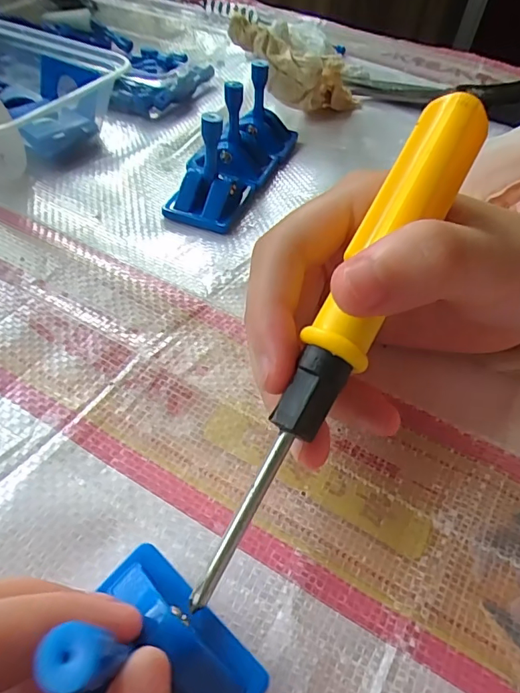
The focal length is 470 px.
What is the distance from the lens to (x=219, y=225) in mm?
229

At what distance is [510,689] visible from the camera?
0.379ft

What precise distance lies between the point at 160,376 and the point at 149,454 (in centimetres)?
2.9

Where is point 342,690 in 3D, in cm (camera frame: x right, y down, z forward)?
(2.0, 8.2, 11.3)

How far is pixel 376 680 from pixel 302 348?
8.2cm

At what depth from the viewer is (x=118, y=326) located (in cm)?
18.1

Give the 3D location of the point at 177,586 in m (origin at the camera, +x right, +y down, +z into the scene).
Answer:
(-0.020, 0.059, 0.115)

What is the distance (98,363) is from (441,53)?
1.444 ft

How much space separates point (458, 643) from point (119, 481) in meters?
0.102

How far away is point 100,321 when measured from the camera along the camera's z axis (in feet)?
0.597

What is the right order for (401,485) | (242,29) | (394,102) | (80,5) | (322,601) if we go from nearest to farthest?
(322,601), (401,485), (242,29), (394,102), (80,5)

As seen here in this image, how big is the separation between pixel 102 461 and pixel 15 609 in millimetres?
65

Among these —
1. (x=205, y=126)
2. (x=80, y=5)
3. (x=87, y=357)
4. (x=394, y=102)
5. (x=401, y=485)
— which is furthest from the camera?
(x=80, y=5)

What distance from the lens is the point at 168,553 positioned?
0.131 meters

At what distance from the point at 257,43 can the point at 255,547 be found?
297 mm

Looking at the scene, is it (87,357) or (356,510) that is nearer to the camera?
(356,510)

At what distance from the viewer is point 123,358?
0.557ft

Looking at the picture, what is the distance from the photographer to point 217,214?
0.230 meters

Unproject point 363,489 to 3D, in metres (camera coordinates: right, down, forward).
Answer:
(0.032, 0.044, 0.145)

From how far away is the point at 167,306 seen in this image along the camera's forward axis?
188mm

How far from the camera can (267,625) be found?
0.394 ft

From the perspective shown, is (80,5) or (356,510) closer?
(356,510)

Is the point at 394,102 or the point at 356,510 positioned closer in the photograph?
the point at 356,510
